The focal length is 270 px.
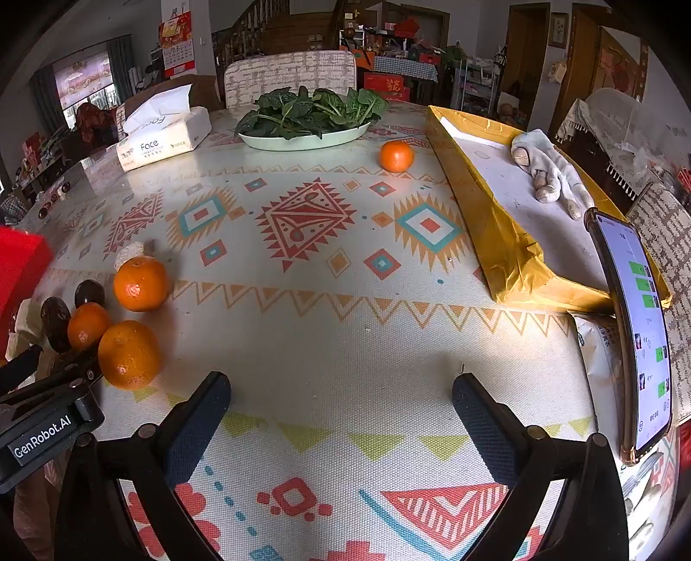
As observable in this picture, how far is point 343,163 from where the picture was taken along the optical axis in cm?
24.1

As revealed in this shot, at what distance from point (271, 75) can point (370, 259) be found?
797mm

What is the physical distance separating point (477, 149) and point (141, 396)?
430 millimetres

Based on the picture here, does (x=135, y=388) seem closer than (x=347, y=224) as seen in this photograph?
Yes

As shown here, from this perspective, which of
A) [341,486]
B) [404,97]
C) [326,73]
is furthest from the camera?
[404,97]

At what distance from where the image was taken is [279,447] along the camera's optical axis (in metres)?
0.098

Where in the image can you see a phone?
(632, 332)

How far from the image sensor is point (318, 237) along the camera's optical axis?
0.173m

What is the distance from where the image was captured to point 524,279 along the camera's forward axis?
0.368 feet

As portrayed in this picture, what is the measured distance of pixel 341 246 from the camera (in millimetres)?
168

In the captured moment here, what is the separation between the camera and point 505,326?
0.131 metres

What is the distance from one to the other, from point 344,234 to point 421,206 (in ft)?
0.238

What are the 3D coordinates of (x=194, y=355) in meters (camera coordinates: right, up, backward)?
(-0.077, -0.030, -0.122)

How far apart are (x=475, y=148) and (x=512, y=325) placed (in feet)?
0.930

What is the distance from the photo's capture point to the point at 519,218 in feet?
0.637

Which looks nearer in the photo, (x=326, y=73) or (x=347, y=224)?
(x=347, y=224)

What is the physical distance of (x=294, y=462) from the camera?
9.4 cm

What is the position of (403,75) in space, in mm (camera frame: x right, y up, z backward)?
(590, 2133, -1819)
